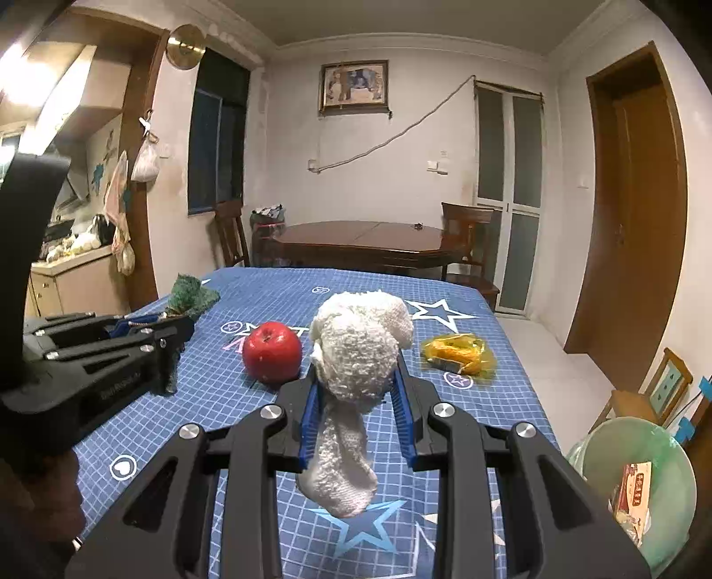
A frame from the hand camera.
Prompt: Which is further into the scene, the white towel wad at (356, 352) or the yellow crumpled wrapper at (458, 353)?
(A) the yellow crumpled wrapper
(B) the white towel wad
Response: (A) the yellow crumpled wrapper

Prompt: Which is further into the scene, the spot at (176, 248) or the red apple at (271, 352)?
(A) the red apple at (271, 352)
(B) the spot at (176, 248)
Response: (B) the spot at (176, 248)

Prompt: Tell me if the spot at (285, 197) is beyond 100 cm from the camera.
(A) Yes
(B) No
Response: (A) Yes

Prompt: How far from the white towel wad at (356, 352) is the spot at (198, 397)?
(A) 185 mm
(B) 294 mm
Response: (B) 294 mm

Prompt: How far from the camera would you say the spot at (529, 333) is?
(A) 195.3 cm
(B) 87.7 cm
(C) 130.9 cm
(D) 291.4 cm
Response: (A) 195.3 cm

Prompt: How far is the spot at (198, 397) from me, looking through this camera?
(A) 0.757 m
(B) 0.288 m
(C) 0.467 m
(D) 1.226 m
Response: (B) 0.288 m

